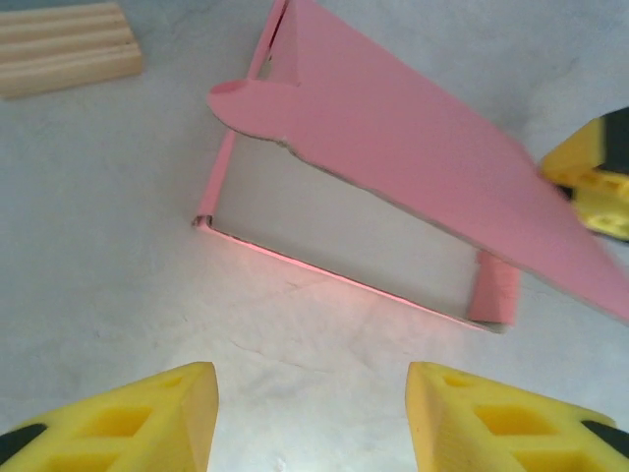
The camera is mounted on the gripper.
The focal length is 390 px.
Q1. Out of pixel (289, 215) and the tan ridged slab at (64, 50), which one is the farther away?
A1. pixel (289, 215)

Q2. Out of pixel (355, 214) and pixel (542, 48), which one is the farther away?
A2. pixel (542, 48)

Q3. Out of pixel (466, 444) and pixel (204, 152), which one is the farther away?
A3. pixel (204, 152)

